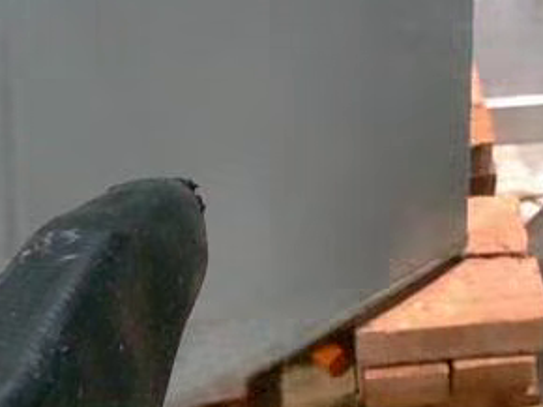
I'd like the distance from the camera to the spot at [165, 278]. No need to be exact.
approximately 0.09 meters
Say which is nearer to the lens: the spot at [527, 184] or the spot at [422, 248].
the spot at [422, 248]
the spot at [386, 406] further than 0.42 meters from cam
yes
